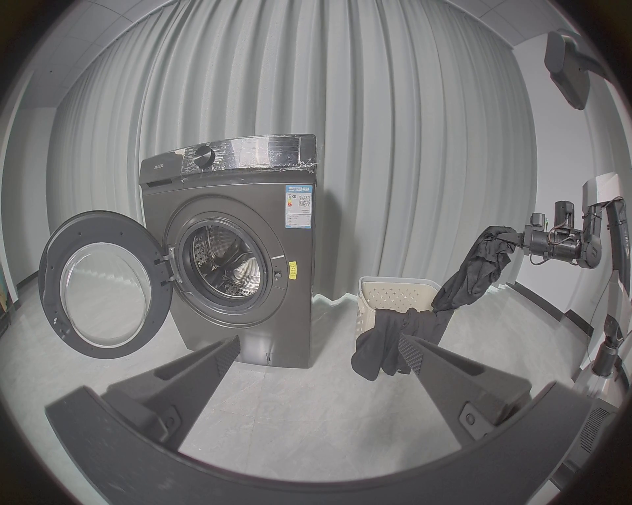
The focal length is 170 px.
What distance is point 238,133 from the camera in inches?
30.84

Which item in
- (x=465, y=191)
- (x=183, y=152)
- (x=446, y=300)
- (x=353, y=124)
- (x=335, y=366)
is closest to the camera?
(x=183, y=152)

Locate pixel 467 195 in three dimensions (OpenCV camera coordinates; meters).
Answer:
(1.085, -0.410, 0.936)

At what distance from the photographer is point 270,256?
485 millimetres

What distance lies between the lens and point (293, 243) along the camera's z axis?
462 mm

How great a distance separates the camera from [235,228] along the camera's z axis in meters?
0.45

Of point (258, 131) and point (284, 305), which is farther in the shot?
point (258, 131)

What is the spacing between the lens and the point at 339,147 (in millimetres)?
854

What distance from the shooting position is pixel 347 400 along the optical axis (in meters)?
0.52

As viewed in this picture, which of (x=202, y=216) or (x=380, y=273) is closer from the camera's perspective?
(x=202, y=216)

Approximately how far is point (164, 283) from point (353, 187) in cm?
100.7

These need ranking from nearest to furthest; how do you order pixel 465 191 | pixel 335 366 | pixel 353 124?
pixel 335 366, pixel 353 124, pixel 465 191

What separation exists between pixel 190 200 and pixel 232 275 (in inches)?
19.25

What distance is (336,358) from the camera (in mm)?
719

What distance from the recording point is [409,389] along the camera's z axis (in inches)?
21.15

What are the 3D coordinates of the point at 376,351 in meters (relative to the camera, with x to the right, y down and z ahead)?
(0.204, 0.333, 0.506)

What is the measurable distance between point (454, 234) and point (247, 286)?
1.33 meters

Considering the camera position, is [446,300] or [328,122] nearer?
[446,300]

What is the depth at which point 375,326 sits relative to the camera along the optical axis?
0.50 m

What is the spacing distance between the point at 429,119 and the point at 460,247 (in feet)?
3.04

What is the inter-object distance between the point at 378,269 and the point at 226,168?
3.284 ft

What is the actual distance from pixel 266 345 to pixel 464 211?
1.49 m

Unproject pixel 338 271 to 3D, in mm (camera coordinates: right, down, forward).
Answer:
(141, 121, 1075)
